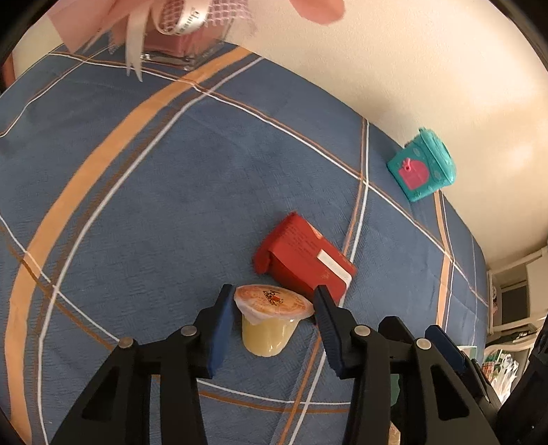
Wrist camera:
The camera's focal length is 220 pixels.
**Question:** For this image, determine the depth of the spot at (285, 73). Round it. Use a full sentence.
**Answer:** Relative to the camera, the spot at (285, 73) sits at a depth of 27 centimeters.

**Question:** What's the distance to the yellow jelly cup at (270, 321) from the camera position? Round it. Use a full sentence.
**Answer:** The camera is separated from the yellow jelly cup at (270, 321) by 10 centimeters.

**Question:** Tell me how far into the scene the red snack packet at (304, 258) sits, measured from the camera. Round it. Use a full sentence.
**Answer:** The z-distance from the camera to the red snack packet at (304, 258) is 14 centimeters.

**Question:** Which is the more faraway one, the spot at (327, 138) or the spot at (300, 323)? Use a full sentence.
**Answer:** Ranking the spot at (327, 138) and the spot at (300, 323) by depth, the farther comes out as the spot at (327, 138).

**Question:** Quick one: depth of the spot at (241, 248)? Round it. Use a full sentence.
**Answer:** The camera sees the spot at (241, 248) at a depth of 15 centimeters.

**Question:** Taking the spot at (101, 250) as the reference, how far behind it is the spot at (354, 259) in depth? Round it. Use a full sentence.
**Answer:** The range offset of the spot at (354, 259) beyond the spot at (101, 250) is 8 centimeters.

**Question:** Find the distance between the spot at (180, 128) and the camera. Round it. Use a full sentence.
**Answer:** The distance between the lens and the spot at (180, 128) is 16 centimeters.

**Question:** Judging from the image, how far is the spot at (101, 250) from the red snack packet at (304, 258)? Round it. Use a full sentence.
**Answer:** Measured in 3D, the distance from the spot at (101, 250) to the red snack packet at (304, 258) is 14 centimeters.

